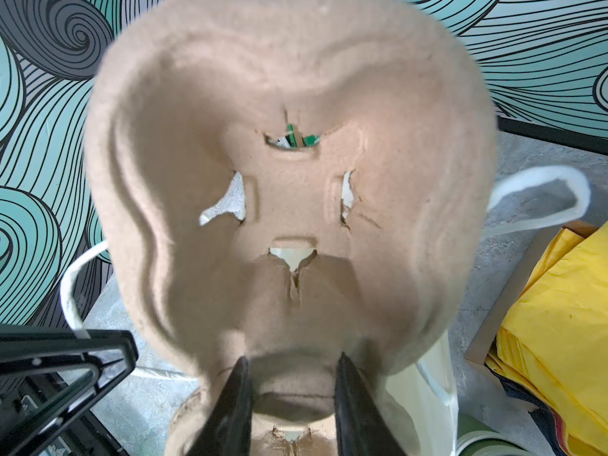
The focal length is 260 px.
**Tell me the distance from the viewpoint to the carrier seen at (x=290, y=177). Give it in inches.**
4.0 inches.

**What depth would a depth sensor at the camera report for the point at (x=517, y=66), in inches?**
15.3 inches.

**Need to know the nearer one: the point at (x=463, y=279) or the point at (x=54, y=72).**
The point at (x=463, y=279).

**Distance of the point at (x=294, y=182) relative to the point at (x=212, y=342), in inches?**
2.6 inches.

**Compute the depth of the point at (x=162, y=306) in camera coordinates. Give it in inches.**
3.2 inches.

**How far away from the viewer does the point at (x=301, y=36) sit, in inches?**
2.2 inches.

